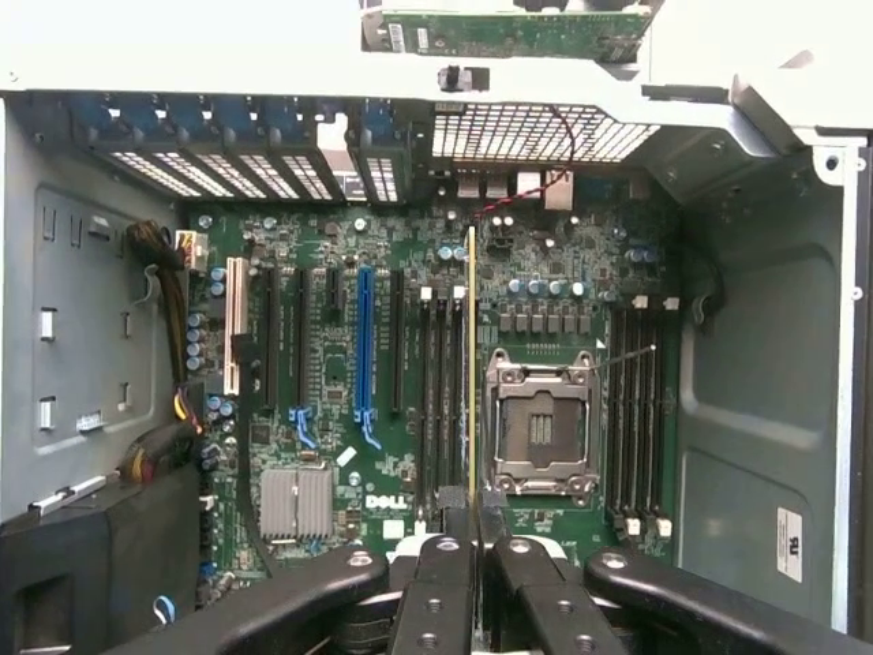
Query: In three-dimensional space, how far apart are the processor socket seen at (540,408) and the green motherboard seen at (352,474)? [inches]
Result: Roughly 5.1 inches.
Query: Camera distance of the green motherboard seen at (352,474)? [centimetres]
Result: The camera is 34.9 centimetres from the green motherboard seen at (352,474).
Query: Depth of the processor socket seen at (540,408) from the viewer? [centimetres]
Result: The depth is 35.0 centimetres.
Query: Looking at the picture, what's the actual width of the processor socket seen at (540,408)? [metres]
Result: Somewhere near 0.075 metres.
